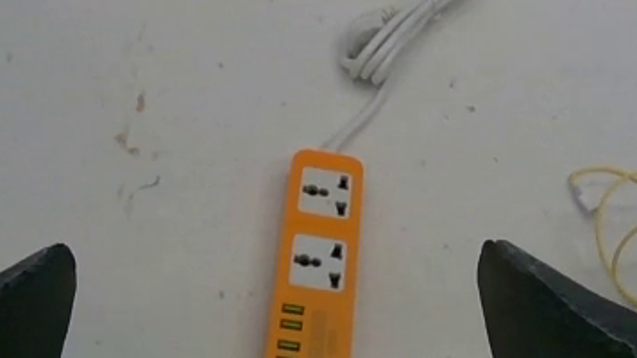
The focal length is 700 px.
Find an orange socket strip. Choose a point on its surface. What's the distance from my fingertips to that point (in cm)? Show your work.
Where the fingertips would meet: at (279, 253), depth ≈ 14.8 cm
Orange socket strip: at (315, 289), depth ≈ 41.8 cm
Forward = object depth - fingertip depth = 41.8 - 14.8 = 27.0 cm
Right of the fingertips ≈ 0.7 cm
Down from the fingertips ≈ 6.6 cm
Total distance = sqrt(forward^2 + right^2 + down^2) = sqrt(27.0^2 + 0.7^2 + 6.6^2) = 27.8 cm
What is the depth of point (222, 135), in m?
0.500
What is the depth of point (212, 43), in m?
0.542
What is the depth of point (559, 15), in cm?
63.1
